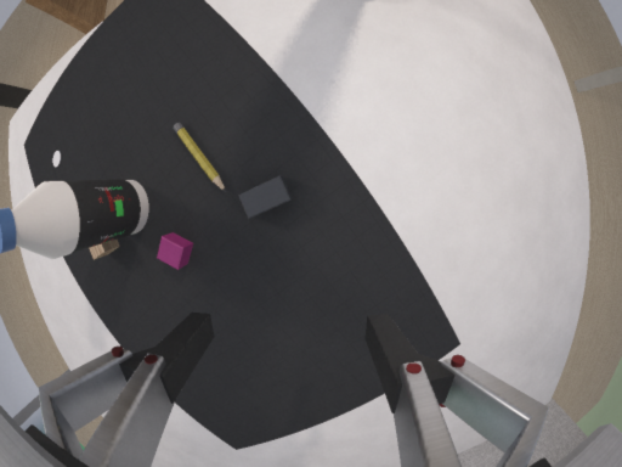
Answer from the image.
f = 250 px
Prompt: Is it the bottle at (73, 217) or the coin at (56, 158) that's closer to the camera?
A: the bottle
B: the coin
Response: A

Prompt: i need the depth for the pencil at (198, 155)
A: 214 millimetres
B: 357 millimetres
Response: A

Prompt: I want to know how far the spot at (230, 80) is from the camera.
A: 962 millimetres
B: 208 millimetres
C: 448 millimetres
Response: B

